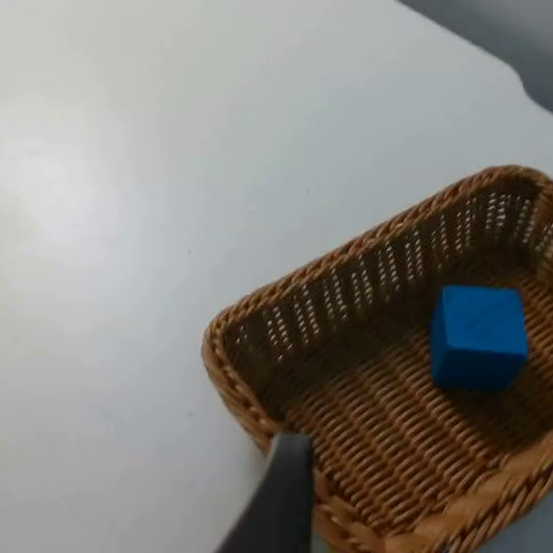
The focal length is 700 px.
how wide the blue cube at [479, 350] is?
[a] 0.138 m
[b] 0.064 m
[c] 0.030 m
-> b
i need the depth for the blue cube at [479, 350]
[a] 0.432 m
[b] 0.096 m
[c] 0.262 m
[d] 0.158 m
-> a
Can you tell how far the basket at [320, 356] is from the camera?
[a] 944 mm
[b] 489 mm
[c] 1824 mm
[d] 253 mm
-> b
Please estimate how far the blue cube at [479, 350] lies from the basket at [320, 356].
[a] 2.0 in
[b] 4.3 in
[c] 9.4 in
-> b
